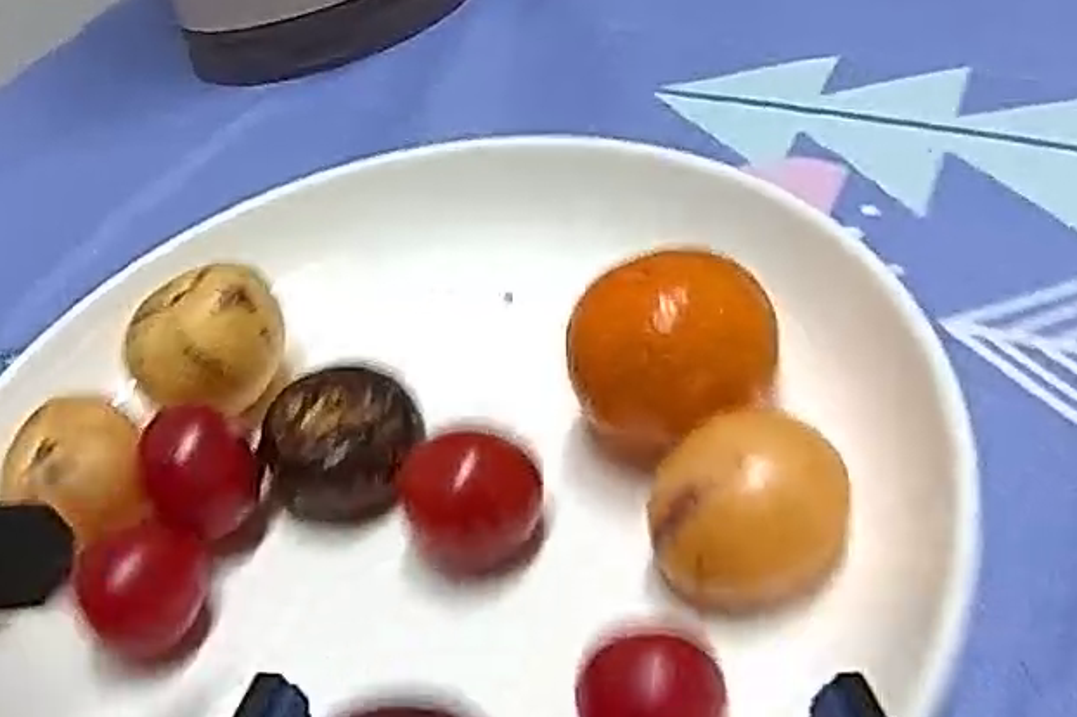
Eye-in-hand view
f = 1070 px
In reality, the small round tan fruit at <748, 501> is 0.04 m wide.
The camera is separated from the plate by 0.31 m.
